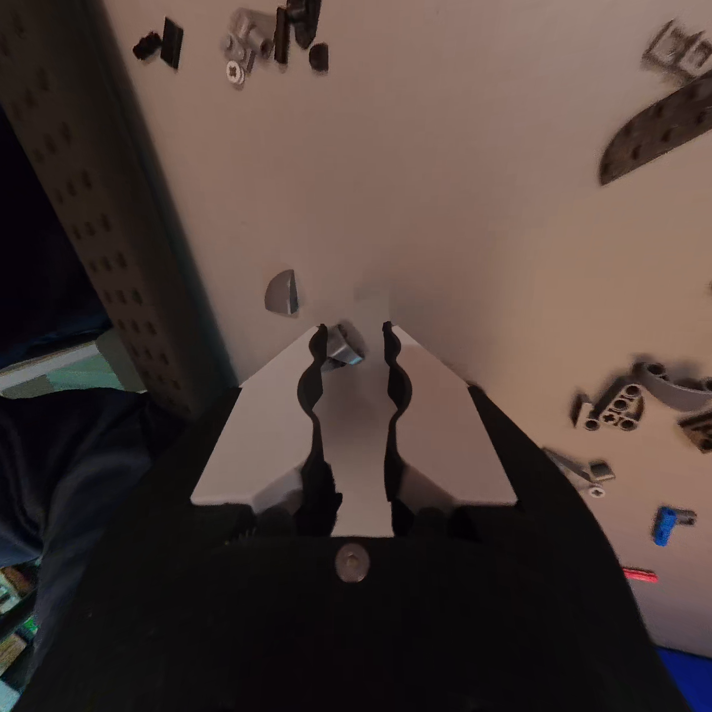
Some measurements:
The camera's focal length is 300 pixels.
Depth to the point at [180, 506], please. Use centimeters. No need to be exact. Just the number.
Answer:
6
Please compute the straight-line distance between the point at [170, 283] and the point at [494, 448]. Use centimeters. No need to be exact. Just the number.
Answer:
21
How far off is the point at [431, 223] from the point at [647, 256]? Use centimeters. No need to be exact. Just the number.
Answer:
8
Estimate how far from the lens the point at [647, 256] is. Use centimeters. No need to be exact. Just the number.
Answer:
12
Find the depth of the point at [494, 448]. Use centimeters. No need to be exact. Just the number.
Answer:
7
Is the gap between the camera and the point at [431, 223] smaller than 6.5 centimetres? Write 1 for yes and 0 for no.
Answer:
0
